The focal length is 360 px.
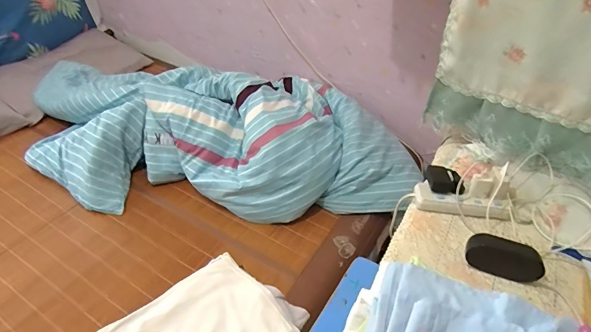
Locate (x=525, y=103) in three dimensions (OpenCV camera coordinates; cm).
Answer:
(54.1, -14.6, 84.9)

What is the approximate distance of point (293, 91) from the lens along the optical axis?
1.54 m

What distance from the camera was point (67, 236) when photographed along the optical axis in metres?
1.14

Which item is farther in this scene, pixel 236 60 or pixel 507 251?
pixel 236 60

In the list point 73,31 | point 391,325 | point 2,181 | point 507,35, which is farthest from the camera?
point 73,31

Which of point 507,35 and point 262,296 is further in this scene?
point 507,35

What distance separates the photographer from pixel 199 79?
1465 millimetres

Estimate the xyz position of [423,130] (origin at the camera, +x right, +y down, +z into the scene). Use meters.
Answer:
(0.524, -0.146, 1.473)

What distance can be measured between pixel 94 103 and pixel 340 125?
3.232ft

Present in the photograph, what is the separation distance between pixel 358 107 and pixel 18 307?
126.0 centimetres

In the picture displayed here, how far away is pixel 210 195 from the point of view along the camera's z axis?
122.6cm

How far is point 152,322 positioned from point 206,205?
675 mm

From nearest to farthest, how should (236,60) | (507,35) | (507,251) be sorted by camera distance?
(507,251)
(507,35)
(236,60)

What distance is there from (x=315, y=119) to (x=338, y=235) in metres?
0.40

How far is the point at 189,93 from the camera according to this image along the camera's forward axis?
1.36 meters

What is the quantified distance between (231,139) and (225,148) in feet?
0.15

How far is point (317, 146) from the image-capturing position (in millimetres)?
1210

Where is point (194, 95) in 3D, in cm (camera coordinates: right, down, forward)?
(-37.4, -26.0, 133.1)

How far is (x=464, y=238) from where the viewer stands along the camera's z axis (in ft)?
2.60

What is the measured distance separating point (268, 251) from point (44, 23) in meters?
1.79

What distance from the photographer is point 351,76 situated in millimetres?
1482

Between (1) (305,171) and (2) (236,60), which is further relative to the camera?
(2) (236,60)

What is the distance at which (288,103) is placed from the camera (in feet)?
4.30
